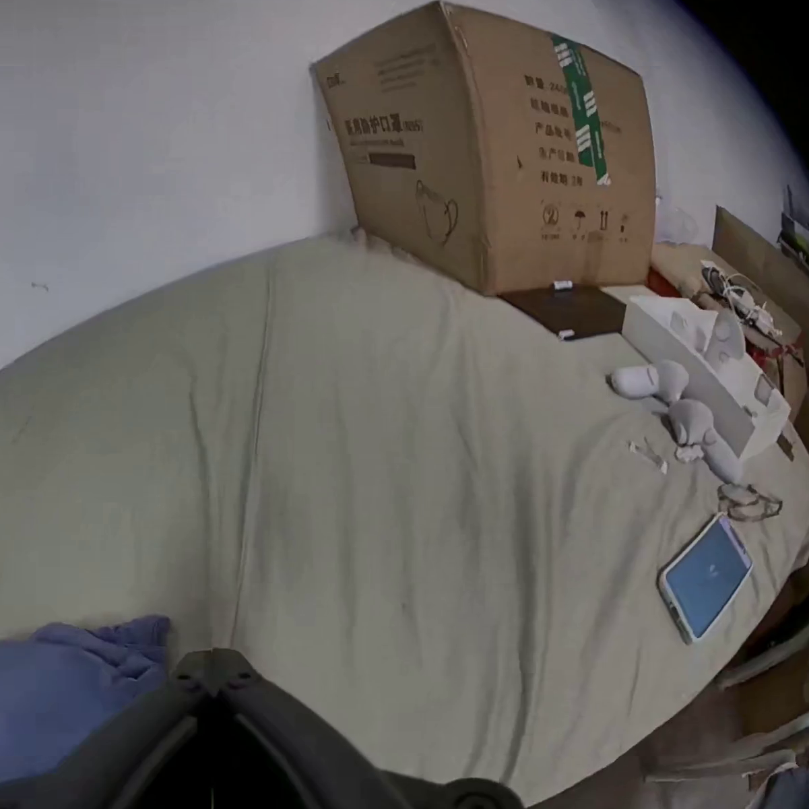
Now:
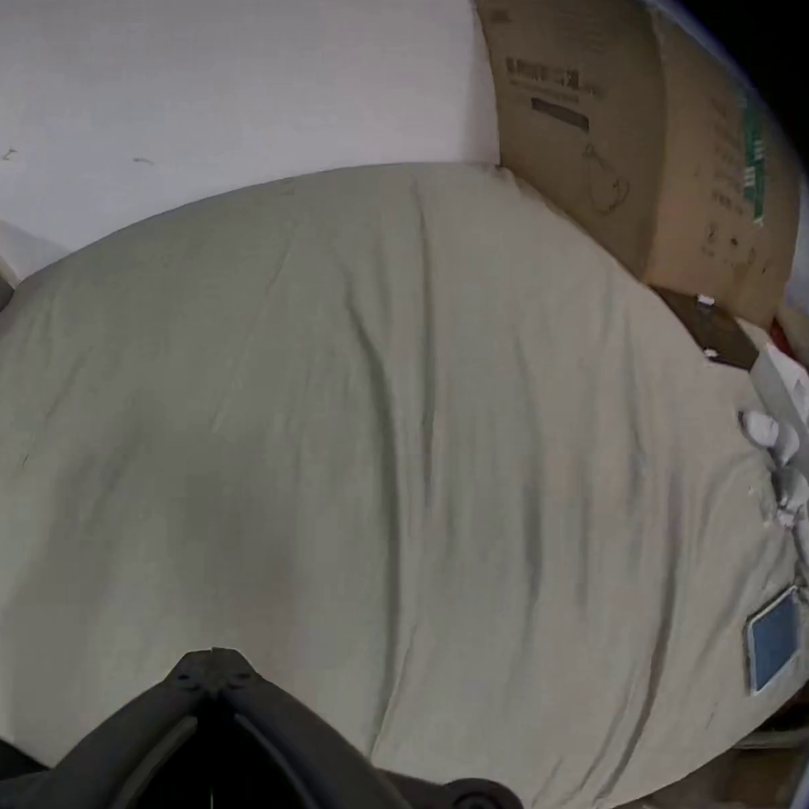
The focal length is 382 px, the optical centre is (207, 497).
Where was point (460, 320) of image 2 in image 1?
[285, 388]
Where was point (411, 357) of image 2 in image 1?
[237, 434]
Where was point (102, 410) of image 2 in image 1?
[2, 523]
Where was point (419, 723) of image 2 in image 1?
hidden
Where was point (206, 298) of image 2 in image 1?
[83, 413]
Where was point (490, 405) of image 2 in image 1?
[304, 459]
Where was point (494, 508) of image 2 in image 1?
[304, 550]
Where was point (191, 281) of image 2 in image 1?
[74, 398]
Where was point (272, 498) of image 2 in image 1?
[119, 578]
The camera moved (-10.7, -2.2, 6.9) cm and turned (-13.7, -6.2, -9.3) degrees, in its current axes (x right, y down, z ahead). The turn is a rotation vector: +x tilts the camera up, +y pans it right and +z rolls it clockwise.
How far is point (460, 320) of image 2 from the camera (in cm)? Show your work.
In image 1: (285, 388)
Lens distortion: too large to triangulate
Depth by eye: about 33.6 cm
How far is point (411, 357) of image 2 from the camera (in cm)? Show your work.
In image 1: (237, 434)
Lens distortion: too large to triangulate
Depth by eye: about 33.6 cm
